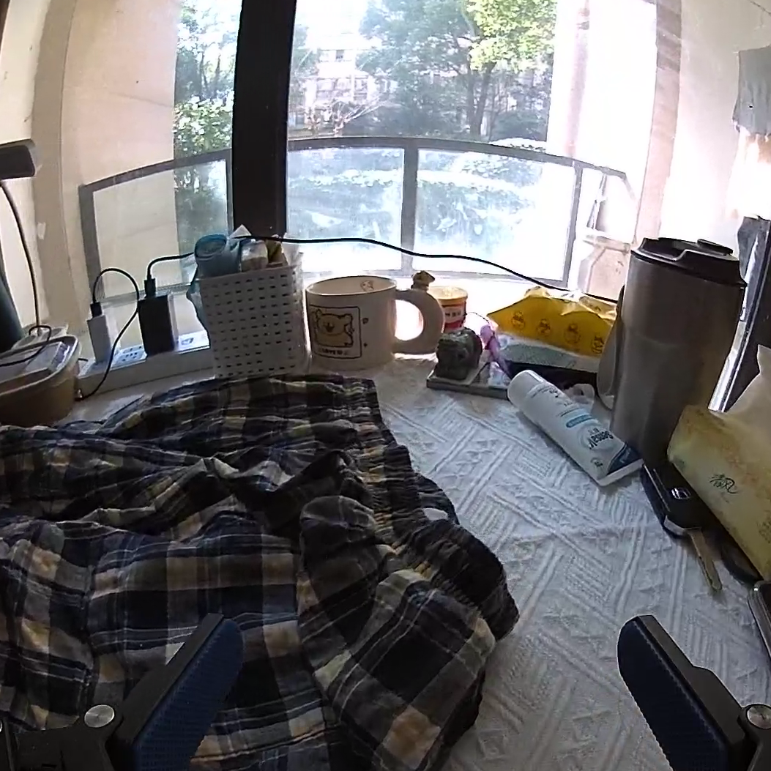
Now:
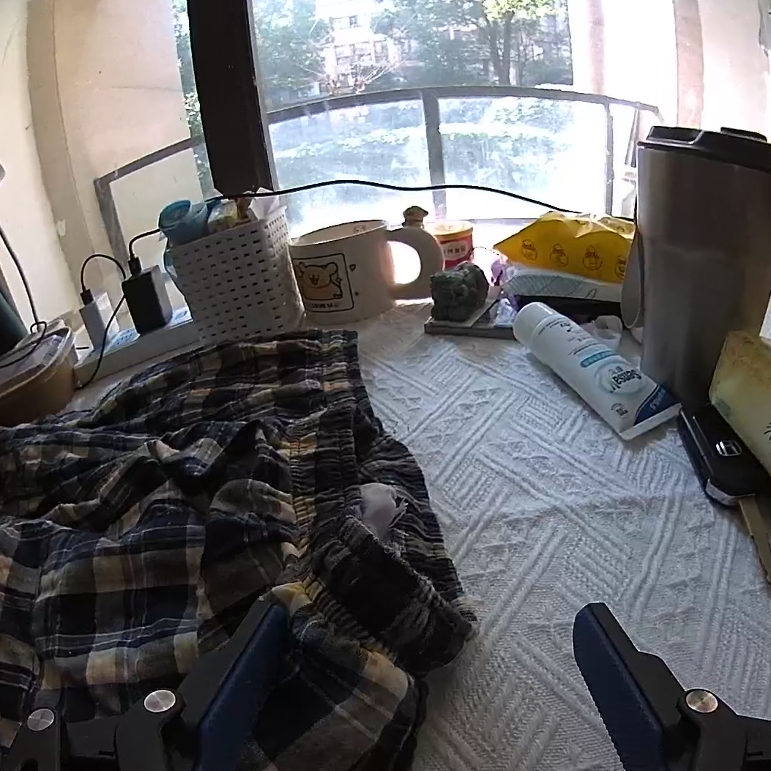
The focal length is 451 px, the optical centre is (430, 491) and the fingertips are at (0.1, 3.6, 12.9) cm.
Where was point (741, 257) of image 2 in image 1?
[702, 349]
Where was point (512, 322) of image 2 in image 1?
[506, 385]
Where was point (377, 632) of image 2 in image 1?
[479, 603]
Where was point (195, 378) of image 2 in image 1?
[227, 405]
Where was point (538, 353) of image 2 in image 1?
[528, 413]
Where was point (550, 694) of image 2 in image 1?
[567, 664]
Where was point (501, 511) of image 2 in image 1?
[512, 536]
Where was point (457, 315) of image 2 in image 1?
[457, 374]
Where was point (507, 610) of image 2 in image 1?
[527, 606]
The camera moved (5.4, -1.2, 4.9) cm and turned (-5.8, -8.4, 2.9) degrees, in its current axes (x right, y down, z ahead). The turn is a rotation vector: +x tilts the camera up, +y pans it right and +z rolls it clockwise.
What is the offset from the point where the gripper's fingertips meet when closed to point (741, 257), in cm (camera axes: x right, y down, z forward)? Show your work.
Match in image 1: (702, 349)
Lens distortion: too large to triangulate
Depth by eye ≈ 16.3 cm
Right of the camera ≈ 15.6 cm
Down from the camera ≈ -11.7 cm
From the fingertips = (right, down, depth) - fingertips = (15.6, -11.7, 16.3) - (0.1, 3.6, 12.9) = (15.5, -15.3, 3.4) cm
Would closing now pinch that exact spot? no
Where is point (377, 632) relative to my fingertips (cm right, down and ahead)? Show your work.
Match in image 1: (479, 603)
Lens distortion: small
Corrected for the turn = (479, 603) rotated by (5.8, 8.4, -2.9) degrees = (550, 554)
Shift in x = 550 - 377 = 173 px
Pixels from centre = 550 - 430 = 120 px
Depth = (focal length · move right - pixels from centre · move ahead) / shift = (451 · 5.4 - 120 · 4.9) / 173 = (2435.4 - 588) / 173 = 1847.4 / 173 = 10.7 cm
Right of the camera ≈ -1.3 cm
Down from the camera ≈ 3.5 cm
From the fingertips = (right, down, depth) - fingertips = (-1.3, 3.5, 10.7) - (0.1, 3.6, 12.9) = (-1.4, -0.1, -2.2) cm
Would closing now pinch that exact spot? yes
